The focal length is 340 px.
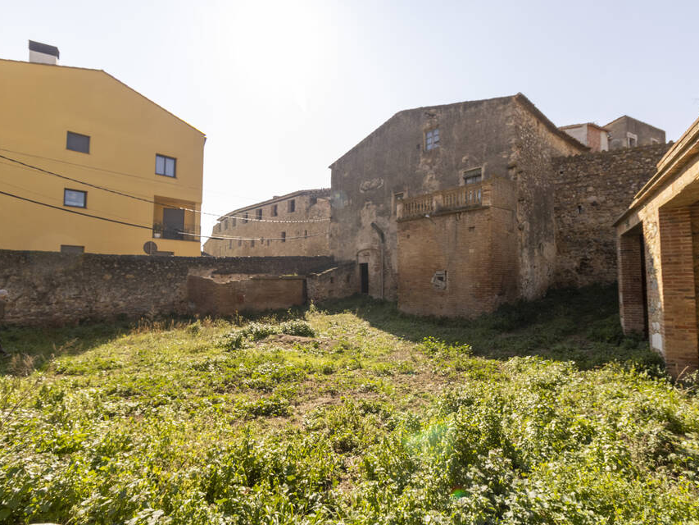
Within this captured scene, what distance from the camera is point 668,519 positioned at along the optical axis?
2.23 m

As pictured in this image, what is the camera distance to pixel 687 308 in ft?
18.2

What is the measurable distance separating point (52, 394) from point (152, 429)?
234cm

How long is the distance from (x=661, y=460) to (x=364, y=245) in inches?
681

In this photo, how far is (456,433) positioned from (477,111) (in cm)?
1541

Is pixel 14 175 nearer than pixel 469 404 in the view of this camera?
No

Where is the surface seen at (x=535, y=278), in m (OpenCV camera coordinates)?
(7.78, 0.66, 13.78)

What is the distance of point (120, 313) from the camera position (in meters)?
13.5

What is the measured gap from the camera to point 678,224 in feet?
18.5

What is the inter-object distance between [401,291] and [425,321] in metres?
1.82

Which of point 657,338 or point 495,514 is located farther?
point 657,338

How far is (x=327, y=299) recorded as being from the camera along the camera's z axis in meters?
18.6

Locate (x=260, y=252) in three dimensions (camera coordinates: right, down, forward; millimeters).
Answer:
(-8596, -1013, 33700)

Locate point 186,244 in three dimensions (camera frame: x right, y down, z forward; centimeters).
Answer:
(-1020, -117, 2182)

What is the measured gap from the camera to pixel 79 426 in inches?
159

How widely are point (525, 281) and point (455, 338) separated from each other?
5.29 m

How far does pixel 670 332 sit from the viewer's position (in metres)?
5.62

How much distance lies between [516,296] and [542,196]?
541 cm

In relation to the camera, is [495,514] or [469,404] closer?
[495,514]

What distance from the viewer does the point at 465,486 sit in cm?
301

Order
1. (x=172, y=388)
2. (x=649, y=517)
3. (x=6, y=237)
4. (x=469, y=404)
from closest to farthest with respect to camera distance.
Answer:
(x=649, y=517)
(x=469, y=404)
(x=172, y=388)
(x=6, y=237)

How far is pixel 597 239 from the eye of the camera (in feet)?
47.0

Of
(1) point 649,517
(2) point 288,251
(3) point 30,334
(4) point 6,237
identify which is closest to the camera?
(1) point 649,517
